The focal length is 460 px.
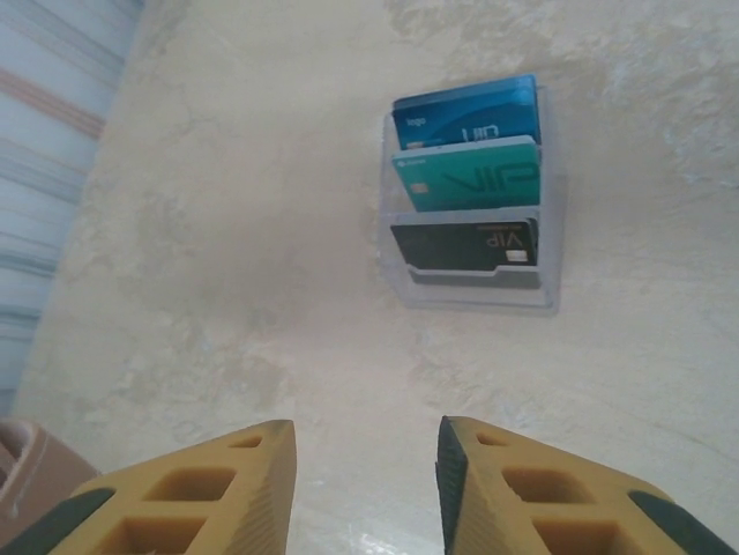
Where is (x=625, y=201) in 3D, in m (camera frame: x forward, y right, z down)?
(0.271, 0.155, -0.044)

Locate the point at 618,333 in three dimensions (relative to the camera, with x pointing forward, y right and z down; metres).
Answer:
(0.256, 0.142, 0.033)

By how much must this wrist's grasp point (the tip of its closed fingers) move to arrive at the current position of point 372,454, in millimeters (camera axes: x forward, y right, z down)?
(221, 3, 91)

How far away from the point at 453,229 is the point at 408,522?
18.8 centimetres

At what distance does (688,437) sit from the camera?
0.751 feet

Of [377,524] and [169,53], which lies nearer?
[377,524]

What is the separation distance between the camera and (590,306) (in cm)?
26.7

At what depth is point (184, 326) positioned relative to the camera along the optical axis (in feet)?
1.475

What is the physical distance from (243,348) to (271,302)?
4.9 cm

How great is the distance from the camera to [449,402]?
0.296 meters

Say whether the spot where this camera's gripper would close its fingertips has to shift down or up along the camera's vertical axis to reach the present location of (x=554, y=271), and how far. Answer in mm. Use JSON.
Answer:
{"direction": "up", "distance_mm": 36}

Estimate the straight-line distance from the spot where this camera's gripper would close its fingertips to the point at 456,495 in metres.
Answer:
0.021

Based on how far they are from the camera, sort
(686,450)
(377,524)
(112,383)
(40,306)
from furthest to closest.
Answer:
1. (40,306)
2. (112,383)
3. (377,524)
4. (686,450)

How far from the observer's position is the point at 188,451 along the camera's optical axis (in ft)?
0.247

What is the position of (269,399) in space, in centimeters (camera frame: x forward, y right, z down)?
(37.2, -8.0, 10.2)

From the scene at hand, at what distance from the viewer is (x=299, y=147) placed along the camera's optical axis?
0.427 metres

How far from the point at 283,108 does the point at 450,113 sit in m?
0.237

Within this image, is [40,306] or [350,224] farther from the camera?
[40,306]

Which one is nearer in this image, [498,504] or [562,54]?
[498,504]

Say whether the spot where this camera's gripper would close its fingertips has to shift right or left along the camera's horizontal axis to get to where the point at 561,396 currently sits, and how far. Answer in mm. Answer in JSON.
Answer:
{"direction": "right", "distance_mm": 113}

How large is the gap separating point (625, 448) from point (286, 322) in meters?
0.255

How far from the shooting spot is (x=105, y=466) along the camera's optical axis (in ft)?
1.509

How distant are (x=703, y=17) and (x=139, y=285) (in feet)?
1.773

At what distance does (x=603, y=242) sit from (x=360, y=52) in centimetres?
27.7

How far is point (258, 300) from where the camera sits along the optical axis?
407 millimetres

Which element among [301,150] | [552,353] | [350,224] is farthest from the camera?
[301,150]

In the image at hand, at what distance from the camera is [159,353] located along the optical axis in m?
0.459
